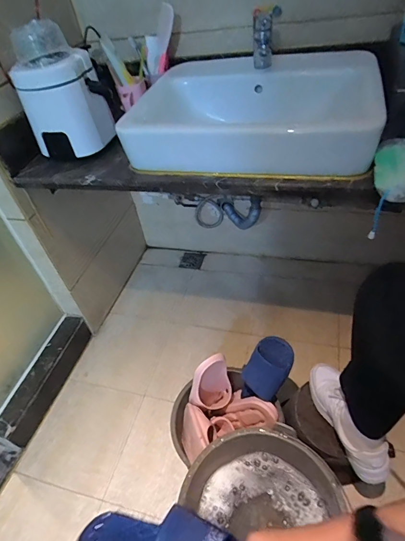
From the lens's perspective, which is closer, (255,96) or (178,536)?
(178,536)

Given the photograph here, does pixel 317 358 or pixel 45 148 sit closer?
pixel 45 148

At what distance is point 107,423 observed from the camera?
1042mm

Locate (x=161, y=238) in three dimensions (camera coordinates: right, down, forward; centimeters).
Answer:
(-18.6, -14.9, 156.8)

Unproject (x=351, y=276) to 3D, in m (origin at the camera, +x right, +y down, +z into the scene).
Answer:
(0.597, 0.026, 1.367)

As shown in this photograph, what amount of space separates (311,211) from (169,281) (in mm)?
655

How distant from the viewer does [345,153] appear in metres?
0.634

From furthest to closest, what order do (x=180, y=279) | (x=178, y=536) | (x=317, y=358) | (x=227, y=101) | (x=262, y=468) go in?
(x=180, y=279) → (x=317, y=358) → (x=227, y=101) → (x=262, y=468) → (x=178, y=536)

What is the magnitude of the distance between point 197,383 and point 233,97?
75.2cm

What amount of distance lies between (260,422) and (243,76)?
2.868ft

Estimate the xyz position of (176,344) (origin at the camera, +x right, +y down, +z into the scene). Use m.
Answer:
(-0.090, 0.259, 1.201)

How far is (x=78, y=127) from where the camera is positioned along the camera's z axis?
2.639 ft

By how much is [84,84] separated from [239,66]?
15.50 inches

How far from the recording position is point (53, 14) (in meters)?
1.041

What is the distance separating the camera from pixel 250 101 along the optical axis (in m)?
0.895

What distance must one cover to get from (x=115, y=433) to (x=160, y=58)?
110.3 centimetres

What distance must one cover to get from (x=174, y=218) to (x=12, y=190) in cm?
69.9

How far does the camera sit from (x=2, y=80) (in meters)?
0.818

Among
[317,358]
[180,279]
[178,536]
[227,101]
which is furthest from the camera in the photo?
[180,279]

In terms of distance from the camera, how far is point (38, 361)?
1109 mm

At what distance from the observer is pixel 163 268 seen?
154.8 cm

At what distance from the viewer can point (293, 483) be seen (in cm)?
63.6

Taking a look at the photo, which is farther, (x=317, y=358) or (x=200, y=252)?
(x=200, y=252)
